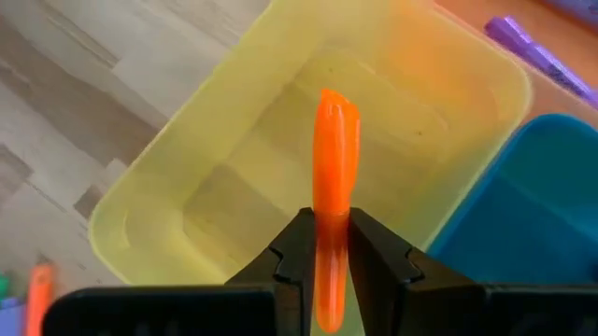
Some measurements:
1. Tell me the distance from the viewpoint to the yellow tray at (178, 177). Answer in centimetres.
approx. 18.7 cm
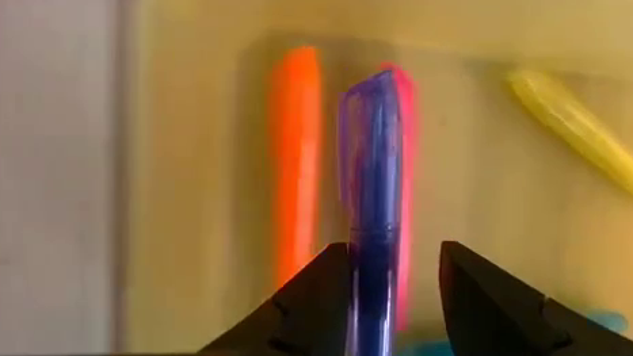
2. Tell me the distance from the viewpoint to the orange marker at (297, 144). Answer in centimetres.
approx. 13.9 cm
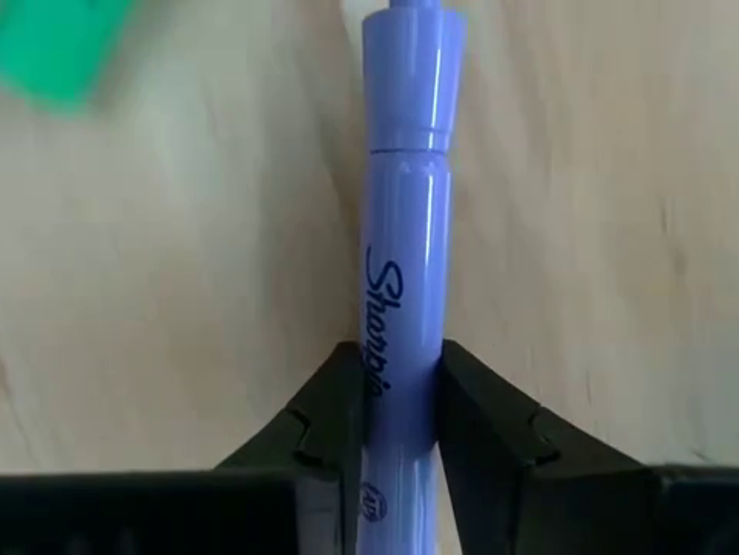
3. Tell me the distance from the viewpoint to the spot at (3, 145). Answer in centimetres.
approx. 9.3 cm
